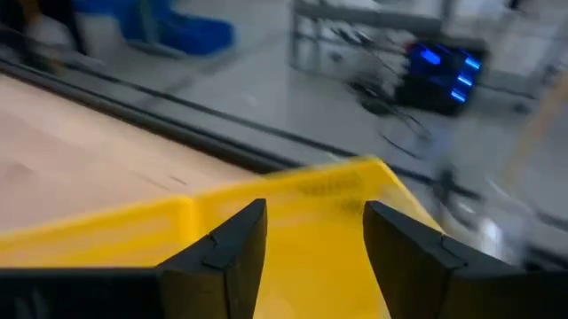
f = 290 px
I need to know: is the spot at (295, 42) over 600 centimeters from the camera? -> No.
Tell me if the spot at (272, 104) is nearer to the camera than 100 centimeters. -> No.
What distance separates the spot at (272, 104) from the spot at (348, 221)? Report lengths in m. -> My estimate is 1.974 meters.
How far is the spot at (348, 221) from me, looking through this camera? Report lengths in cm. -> 25.7 centimeters, roughly.
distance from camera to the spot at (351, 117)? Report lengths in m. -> I'd estimate 2.034 meters.
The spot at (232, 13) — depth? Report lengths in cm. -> Somewhere near 416.1 centimeters.
